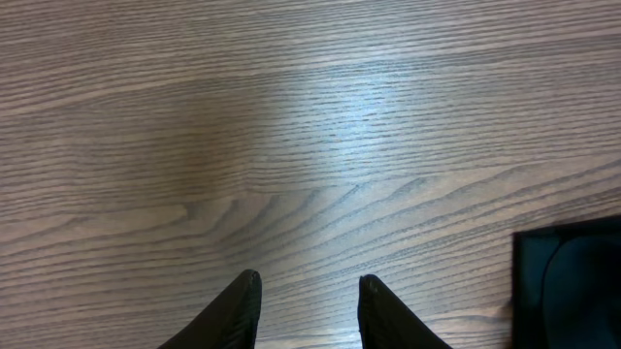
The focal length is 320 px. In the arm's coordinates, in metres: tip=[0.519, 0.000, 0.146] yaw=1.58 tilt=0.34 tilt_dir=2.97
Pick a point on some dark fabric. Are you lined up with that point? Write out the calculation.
Dark fabric: pixel (566, 255)
Going straight down, the gripper lands at: (298, 194)
Error right in the picture ≈ 0.229 m
Error up in the picture ≈ -0.052 m
Picture right, in the arm's axes = (cos(yaw), sin(yaw)) = (cos(1.58), sin(1.58)) = (-0.009, 1.000)
Picture up, in the arm's axes = (-sin(yaw), cos(yaw)) = (-1.000, -0.009)
Move = error right × picture right + error up × picture up = 0.229 × (-0.009, 1.000) + (-0.052) × (-1.000, -0.009) = (0.050, 0.229) m
Goal = tip + move = (0.519, 0.000) + (0.050, 0.229) = (0.569, 0.229) m
Length of the move = √(0.050² + 0.229²) = 0.234 m
Lined up (within 0.02 m)? 0.234 ≥ 0.02, so no
